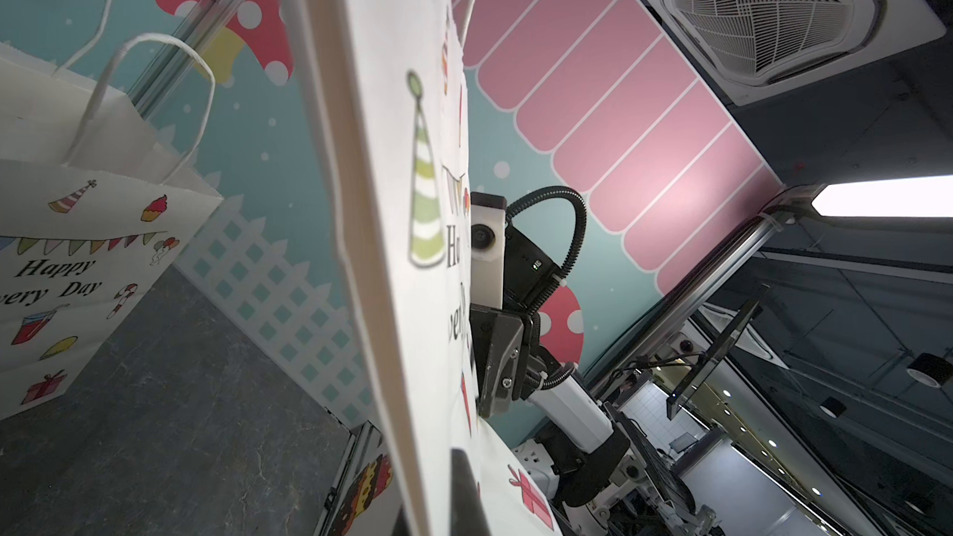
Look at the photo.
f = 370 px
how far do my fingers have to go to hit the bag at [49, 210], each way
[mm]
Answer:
left 246 mm / up 10 mm / forward 164 mm
